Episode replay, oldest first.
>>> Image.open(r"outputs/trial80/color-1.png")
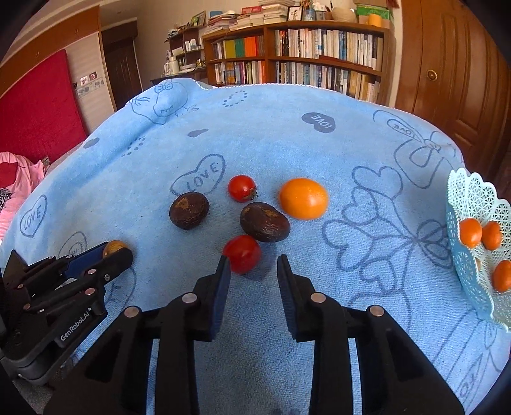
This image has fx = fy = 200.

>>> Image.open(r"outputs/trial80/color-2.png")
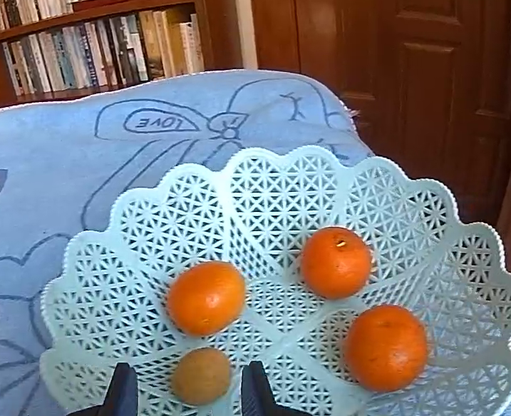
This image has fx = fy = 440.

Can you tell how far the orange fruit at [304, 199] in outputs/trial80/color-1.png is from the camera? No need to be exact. around 6 in
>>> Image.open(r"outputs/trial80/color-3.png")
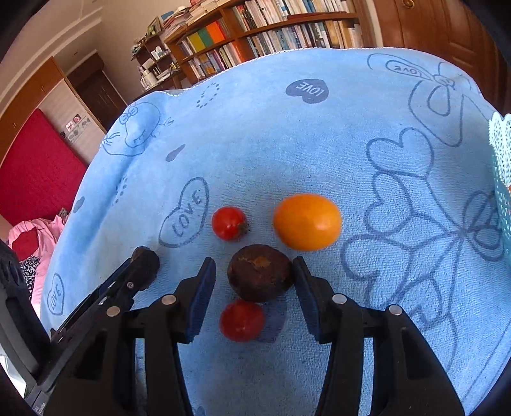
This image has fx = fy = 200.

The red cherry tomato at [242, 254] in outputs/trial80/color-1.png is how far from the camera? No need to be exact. around 5 in
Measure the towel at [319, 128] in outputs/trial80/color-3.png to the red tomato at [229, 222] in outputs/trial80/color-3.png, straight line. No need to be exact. around 5 in
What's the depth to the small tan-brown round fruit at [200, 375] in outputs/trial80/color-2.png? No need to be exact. around 7 in
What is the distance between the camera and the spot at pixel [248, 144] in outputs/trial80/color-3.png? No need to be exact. around 8 in
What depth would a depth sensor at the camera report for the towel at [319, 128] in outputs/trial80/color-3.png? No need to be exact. around 7 in
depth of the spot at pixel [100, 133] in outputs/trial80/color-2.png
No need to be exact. around 18 in
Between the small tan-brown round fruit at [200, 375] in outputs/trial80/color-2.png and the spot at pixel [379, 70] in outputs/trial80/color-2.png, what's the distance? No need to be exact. around 47 in
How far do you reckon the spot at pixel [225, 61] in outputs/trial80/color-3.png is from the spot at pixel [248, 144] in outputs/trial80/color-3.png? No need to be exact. around 60 in
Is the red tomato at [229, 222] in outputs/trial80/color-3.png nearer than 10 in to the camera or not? yes
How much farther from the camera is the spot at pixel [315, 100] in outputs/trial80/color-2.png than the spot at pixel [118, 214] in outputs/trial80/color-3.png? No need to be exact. 8 in
